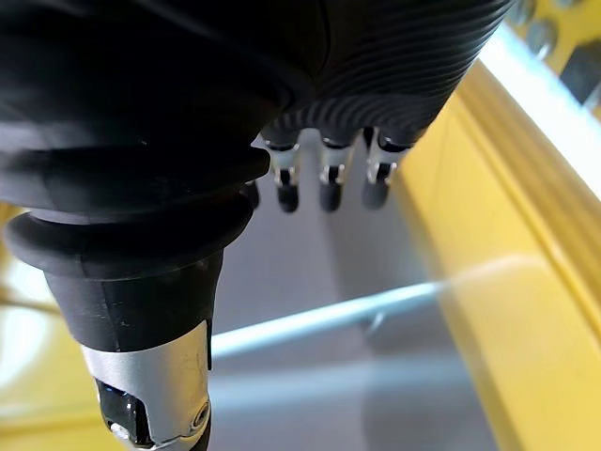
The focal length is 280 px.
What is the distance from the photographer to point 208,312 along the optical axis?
0.083m

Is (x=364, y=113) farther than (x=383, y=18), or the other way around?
(x=364, y=113)

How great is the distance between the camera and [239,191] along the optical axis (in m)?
0.075

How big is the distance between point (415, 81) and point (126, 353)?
105 millimetres

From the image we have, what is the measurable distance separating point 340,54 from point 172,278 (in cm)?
6.5

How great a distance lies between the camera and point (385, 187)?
0.551ft

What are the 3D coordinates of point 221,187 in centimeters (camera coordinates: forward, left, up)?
(6.0, 1.5, 1.1)

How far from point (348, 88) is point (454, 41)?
2.6 centimetres

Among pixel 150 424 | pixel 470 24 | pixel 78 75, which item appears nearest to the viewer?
pixel 78 75

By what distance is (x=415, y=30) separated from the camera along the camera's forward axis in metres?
0.061

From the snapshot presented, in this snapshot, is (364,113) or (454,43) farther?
(364,113)

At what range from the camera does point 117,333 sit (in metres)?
0.069

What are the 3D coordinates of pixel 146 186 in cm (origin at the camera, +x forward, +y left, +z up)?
(5.0, 2.6, 0.9)

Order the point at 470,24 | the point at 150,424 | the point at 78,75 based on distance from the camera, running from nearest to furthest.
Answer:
1. the point at 78,75
2. the point at 470,24
3. the point at 150,424

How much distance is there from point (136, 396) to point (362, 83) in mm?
108

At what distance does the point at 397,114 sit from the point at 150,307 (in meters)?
0.091

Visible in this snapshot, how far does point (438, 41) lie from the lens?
0.211ft

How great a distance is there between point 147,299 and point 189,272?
0.036 feet

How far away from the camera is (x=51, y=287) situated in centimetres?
6.3

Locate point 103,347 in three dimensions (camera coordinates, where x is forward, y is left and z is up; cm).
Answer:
(7.1, 4.8, -2.7)

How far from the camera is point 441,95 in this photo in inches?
3.35

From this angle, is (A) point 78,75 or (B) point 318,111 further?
(B) point 318,111

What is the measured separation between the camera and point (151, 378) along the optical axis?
0.259 ft
